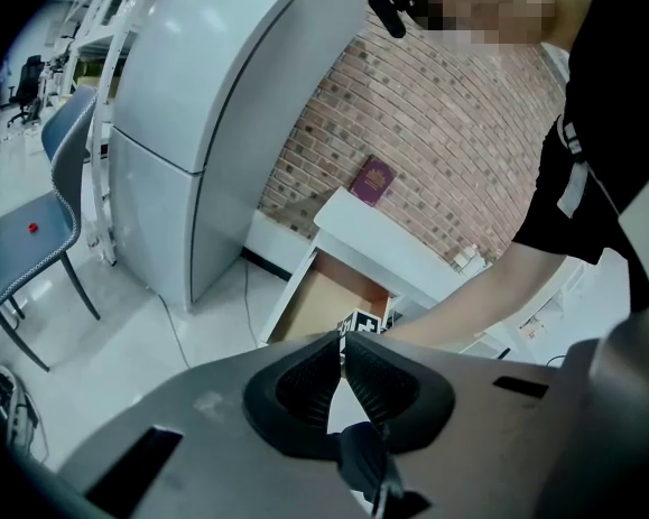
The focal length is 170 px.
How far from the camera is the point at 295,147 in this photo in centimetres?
76.7

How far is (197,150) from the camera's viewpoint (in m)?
0.29

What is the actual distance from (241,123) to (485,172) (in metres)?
1.18

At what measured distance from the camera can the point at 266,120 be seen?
45.0cm

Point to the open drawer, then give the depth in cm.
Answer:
(324,306), 53.6 cm

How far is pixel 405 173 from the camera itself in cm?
75.2

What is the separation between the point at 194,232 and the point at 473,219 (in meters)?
1.38

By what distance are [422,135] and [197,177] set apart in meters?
0.95

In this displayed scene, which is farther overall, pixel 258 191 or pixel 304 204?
pixel 304 204

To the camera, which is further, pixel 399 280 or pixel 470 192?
pixel 470 192

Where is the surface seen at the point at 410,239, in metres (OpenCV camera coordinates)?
(0.441, -0.101, 0.798)

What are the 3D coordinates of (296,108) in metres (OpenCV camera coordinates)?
(-0.129, -0.623, 0.551)

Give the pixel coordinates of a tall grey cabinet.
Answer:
(200,119)

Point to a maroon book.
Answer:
(374,179)

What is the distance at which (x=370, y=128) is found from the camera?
0.67 m

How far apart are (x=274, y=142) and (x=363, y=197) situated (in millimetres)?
495

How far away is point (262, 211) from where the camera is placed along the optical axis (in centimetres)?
98.0

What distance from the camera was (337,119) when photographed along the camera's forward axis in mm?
666

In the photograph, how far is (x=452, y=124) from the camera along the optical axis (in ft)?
1.86
